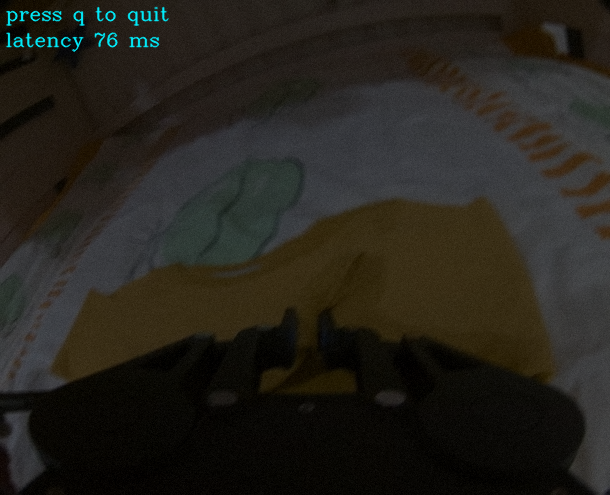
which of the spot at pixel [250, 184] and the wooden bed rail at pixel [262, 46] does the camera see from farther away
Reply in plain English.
Out of the spot at pixel [250, 184] and the wooden bed rail at pixel [262, 46], the one further from the camera is the wooden bed rail at pixel [262, 46].
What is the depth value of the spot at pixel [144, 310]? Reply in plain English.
The distance from the camera to the spot at pixel [144, 310] is 0.249m.
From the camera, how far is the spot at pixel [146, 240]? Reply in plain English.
In this image, the depth of the spot at pixel [146, 240] is roughly 0.397m.
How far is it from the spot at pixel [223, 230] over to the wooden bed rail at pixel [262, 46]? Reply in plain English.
The distance from the spot at pixel [223, 230] to the wooden bed rail at pixel [262, 46] is 0.796m.
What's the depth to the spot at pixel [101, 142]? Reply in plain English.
The depth of the spot at pixel [101, 142] is 0.873m.
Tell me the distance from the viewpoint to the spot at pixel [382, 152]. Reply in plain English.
In this image, the depth of the spot at pixel [382, 152] is roughly 0.310m.
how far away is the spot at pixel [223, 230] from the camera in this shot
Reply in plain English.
Relative to the camera, the spot at pixel [223, 230] sits at a depth of 0.311m.
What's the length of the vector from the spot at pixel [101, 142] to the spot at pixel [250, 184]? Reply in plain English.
The 3D distance between the spot at pixel [101, 142] and the spot at pixel [250, 184] comes to 0.978m.
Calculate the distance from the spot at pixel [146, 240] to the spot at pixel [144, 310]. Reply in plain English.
From the spot at pixel [146, 240] to the spot at pixel [144, 310] it is 0.189m.
